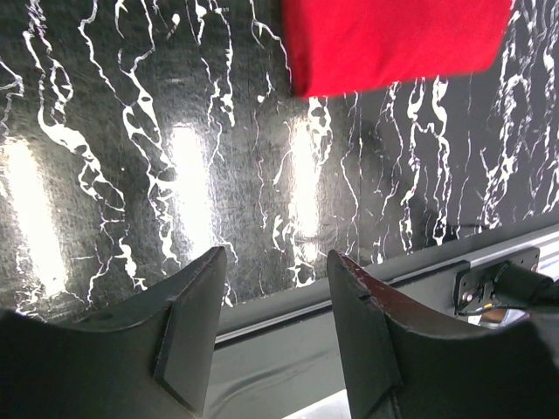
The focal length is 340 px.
Question: Point [496, 22] or point [76, 216], which one's closer?
Answer: point [76, 216]

Question: Point [247, 214] or point [412, 294]: which one is farther away from the camera?
Answer: point [412, 294]

Question: Which sits further from the lens, point [293, 22] or point [94, 125]?
Answer: point [293, 22]

Question: what depth is point [428, 76] at
Report lengths in mm. Roughly is fine.
Answer: 384 mm

Question: Straight-line distance, point [76, 216] to point [428, 76] in mm? Roughly is fine.
Answer: 382 mm

Question: What's the straight distance from point [94, 125] over to point [496, 22] in mm? Roughly is fine.
Answer: 451 mm

